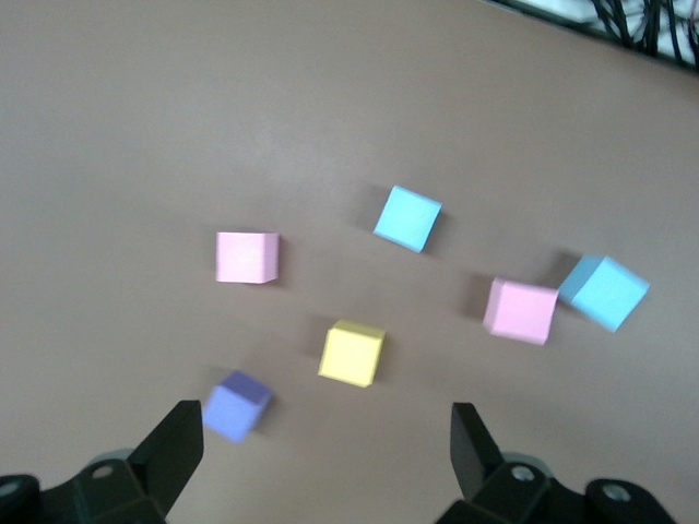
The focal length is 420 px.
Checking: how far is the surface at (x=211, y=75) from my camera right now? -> 58.0 centimetres
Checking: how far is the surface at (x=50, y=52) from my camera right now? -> 60.8 centimetres
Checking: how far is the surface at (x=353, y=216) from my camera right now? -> 56.9 centimetres
